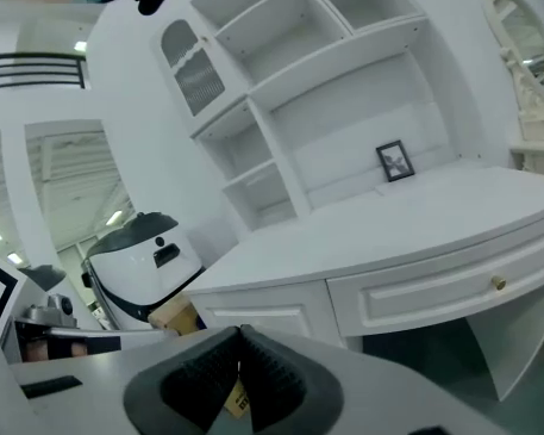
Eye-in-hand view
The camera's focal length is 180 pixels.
| nearer of the spot at (201, 221) and the spot at (274, 289) | the spot at (274, 289) |
| 3D distance between the spot at (318, 175) and the spot at (179, 122) | 93 centimetres |
| lens-to-spot at (136, 150) distance | 121 centimetres |
| deeper object, the spot at (318, 175) vs the spot at (179, 122) | the spot at (179, 122) |
| Distance (the spot at (274, 289), the spot at (136, 150)) | 158 centimetres |
| the spot at (216, 196) observed depth | 107 centimetres |
| depth at the spot at (117, 305) | 61 centimetres |
